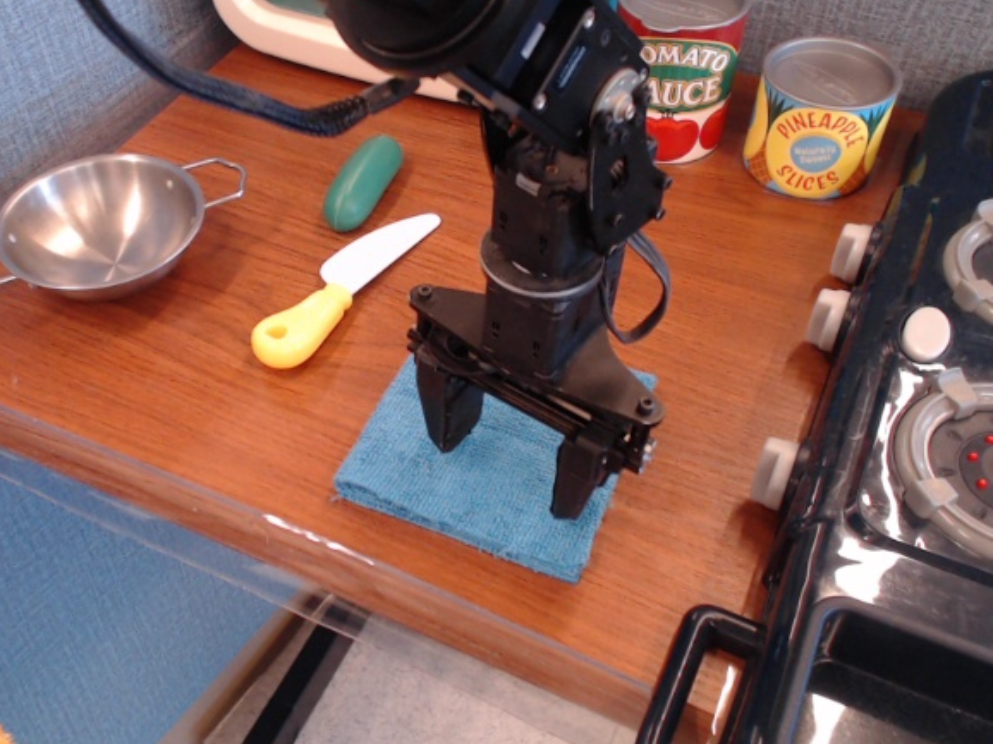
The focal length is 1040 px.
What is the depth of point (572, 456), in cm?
35.9
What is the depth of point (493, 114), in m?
0.307
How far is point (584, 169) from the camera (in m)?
0.305
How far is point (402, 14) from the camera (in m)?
0.210
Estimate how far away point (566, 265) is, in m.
0.317
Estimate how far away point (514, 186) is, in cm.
30.9
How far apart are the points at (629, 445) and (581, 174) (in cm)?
10.3
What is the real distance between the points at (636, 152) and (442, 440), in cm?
15.4
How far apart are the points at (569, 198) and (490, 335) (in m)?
0.072
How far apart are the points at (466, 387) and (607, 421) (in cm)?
6.7
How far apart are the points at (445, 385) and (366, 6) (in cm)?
18.8
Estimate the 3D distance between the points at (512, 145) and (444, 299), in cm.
8.2
